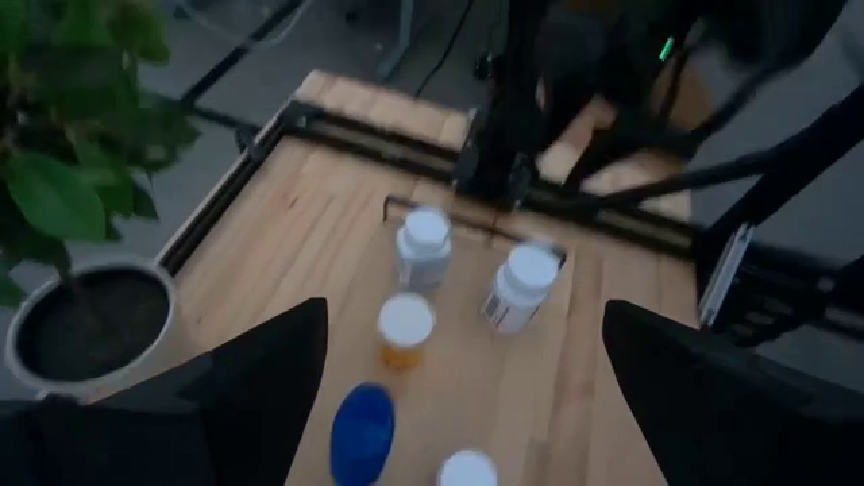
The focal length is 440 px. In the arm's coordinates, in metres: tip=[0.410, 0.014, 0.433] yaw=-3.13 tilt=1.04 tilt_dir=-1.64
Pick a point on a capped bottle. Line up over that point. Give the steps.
Capped bottle: pixel (404, 328)
Spot straight below the gripper: below the image
Gap right in the image ≈ -0.005 m
Gap up in the image ≈ 0.116 m
Image right, in the arm's axes = (cos(yaw), sin(yaw)) = (cos(-3.13), sin(-3.13)) = (-1.000, -0.012)
Image up, in the arm's axes = (-sin(yaw), cos(yaw)) = (0.012, -1.000)
Move = gap right × image right + gap up × image up = -0.005 × (-1.000, -0.012) + 0.116 × (0.012, -1.000) = (0.006, -0.116) m
Goal = tip + move = (0.410, 0.014) + (0.006, -0.116) = (0.416, -0.102) m
Distance to move = √(0.006² + (-0.116)²) = 0.116 m
Lined up before moving (within 0.02 m)? 0.116 ≥ 0.02, so no
